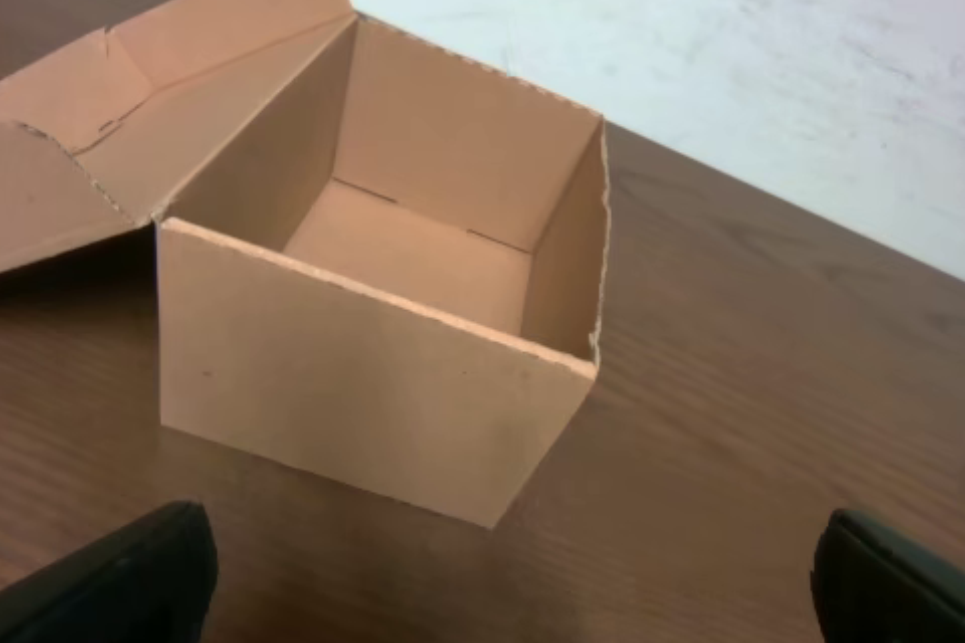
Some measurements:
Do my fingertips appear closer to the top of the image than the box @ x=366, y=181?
No.

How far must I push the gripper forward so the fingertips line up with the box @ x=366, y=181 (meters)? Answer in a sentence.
The gripper's remaining advance to be level with the box @ x=366, y=181 is 0.303 m.

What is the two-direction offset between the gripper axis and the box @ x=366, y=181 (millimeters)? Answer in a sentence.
Move the gripper 84 mm to the left and 27 mm down.

